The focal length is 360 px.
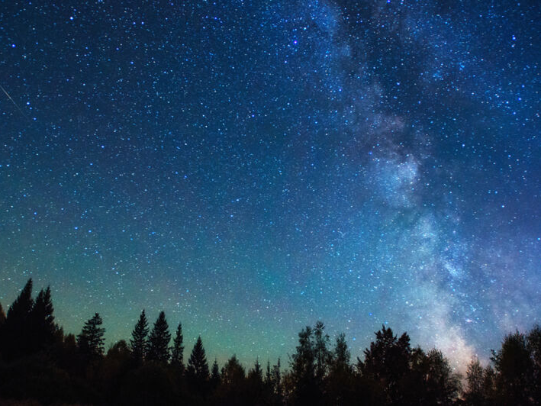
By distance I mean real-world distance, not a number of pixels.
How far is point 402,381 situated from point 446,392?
6.20m

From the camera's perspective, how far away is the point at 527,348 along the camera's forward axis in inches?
1348

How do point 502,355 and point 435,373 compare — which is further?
point 435,373

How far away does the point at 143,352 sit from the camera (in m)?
67.6

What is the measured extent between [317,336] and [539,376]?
969 inches

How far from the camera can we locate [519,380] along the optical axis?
33620 millimetres

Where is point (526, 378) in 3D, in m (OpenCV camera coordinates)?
(22.51, 15.58, 33.09)

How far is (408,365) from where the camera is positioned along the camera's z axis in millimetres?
51468

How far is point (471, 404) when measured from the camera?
136 feet

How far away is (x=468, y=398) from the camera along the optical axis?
145ft

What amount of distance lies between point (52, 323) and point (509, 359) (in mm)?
72022

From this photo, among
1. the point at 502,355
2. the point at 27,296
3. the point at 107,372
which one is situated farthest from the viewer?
the point at 27,296

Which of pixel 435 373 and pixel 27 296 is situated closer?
pixel 435 373

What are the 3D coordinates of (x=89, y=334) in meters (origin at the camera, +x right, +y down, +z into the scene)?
(-34.23, 24.92, 64.66)

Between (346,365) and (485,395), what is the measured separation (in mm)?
15884

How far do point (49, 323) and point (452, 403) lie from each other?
2622 inches

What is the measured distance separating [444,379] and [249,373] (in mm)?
27126

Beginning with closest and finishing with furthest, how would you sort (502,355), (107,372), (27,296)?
1. (502,355)
2. (107,372)
3. (27,296)

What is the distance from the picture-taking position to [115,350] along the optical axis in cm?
7288

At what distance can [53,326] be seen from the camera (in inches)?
2584

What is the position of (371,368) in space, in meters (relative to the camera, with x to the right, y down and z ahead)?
(14.17, 23.76, 51.96)

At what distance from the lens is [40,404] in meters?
25.3
